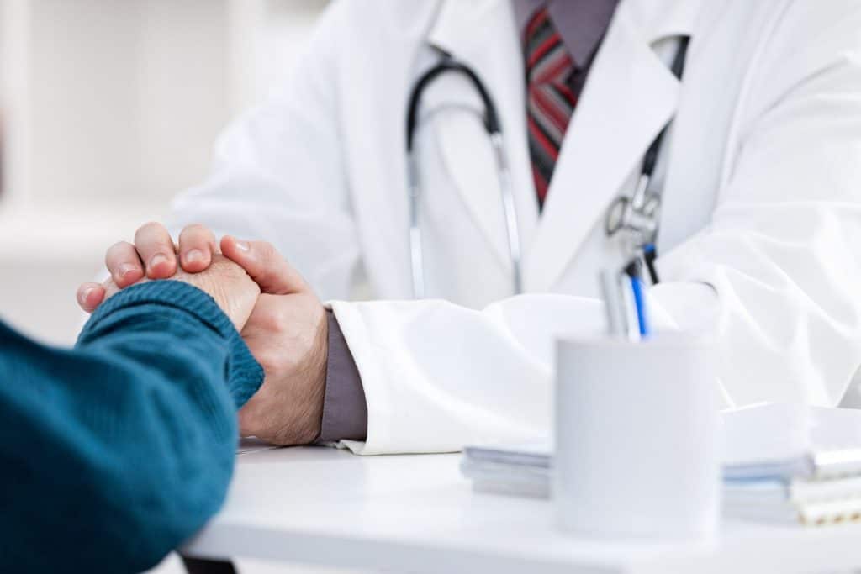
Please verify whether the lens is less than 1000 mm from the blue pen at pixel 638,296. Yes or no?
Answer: yes
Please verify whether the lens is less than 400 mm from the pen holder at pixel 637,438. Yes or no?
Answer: no
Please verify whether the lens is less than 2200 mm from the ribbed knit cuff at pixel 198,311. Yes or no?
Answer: yes
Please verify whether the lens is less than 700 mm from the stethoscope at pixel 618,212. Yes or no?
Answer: no
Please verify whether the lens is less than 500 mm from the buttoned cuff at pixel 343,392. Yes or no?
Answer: no
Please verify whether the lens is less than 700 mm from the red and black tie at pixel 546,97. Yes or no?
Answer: no
